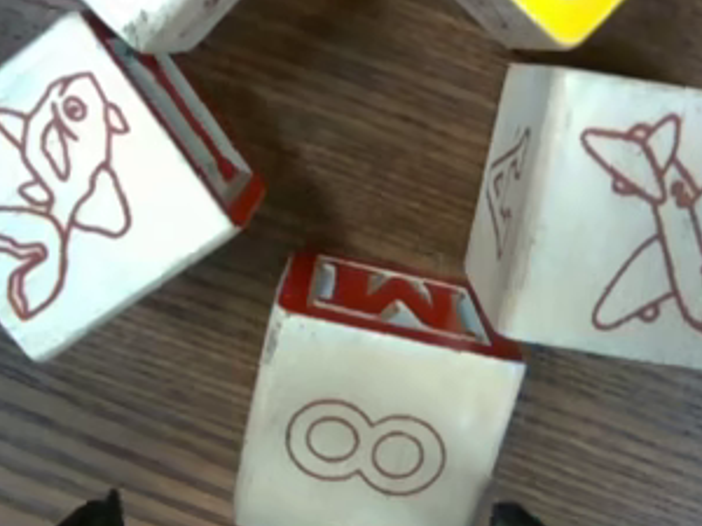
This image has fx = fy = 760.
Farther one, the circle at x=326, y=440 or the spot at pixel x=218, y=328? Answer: spot at pixel x=218, y=328
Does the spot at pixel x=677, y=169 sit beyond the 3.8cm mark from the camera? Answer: Yes
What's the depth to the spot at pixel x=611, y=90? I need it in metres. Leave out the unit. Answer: 0.079
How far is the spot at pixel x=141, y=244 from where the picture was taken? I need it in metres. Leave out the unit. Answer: 0.084
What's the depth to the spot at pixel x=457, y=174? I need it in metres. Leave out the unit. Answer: 0.111
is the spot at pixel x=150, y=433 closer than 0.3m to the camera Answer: Yes
